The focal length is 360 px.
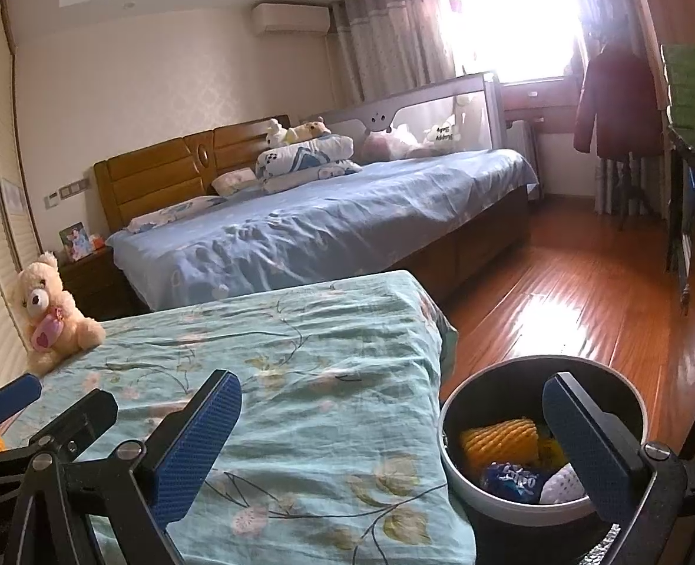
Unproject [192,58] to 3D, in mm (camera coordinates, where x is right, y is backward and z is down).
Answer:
(-1349, -2405, -1821)

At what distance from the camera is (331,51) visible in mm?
3239

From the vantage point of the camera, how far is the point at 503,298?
135.5 cm

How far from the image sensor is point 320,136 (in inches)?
82.16

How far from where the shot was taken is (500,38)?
2.207 m

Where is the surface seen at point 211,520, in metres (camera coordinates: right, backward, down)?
(-0.108, -0.218, 0.179)

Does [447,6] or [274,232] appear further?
[447,6]

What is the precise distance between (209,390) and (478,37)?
10.555 feet

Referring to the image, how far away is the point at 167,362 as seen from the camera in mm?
471

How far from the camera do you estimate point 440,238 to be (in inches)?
49.98

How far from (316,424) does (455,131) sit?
2082 millimetres

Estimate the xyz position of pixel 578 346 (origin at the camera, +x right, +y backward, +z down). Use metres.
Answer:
(0.720, -0.968, 0.210)

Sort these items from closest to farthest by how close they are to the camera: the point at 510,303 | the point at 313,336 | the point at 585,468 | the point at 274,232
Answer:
the point at 585,468 → the point at 313,336 → the point at 274,232 → the point at 510,303

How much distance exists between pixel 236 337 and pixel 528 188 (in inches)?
72.39

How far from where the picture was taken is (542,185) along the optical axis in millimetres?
2320

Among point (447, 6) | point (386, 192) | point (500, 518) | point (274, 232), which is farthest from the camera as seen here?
point (447, 6)

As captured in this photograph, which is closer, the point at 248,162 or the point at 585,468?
the point at 585,468

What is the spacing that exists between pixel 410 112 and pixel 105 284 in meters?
2.322

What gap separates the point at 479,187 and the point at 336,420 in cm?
130.9

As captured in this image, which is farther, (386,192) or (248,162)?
(248,162)

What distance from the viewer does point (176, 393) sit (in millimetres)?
396

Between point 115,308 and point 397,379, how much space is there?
7.724 feet

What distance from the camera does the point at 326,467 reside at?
0.831 feet
